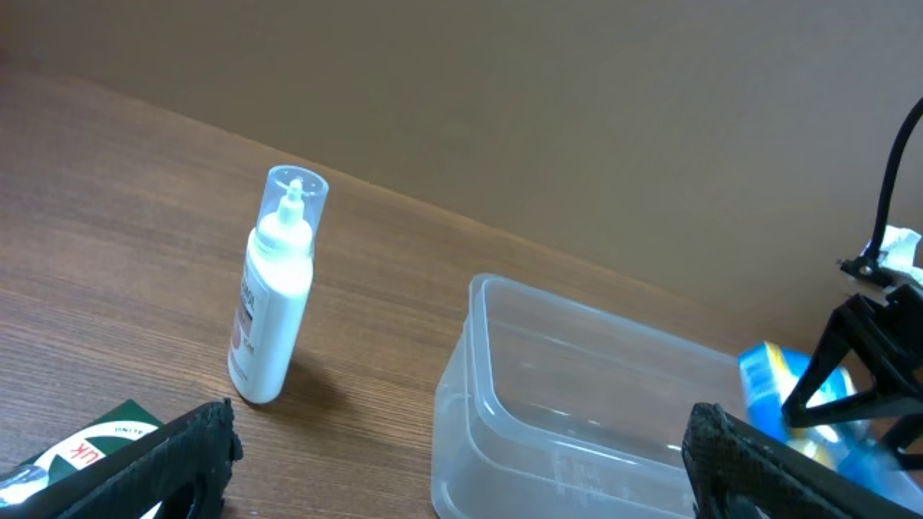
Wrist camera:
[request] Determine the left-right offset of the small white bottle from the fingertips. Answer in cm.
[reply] 9.3 centimeters to the left, approximately.
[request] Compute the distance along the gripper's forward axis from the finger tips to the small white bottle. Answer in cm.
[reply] Roughly 13.6 centimeters.
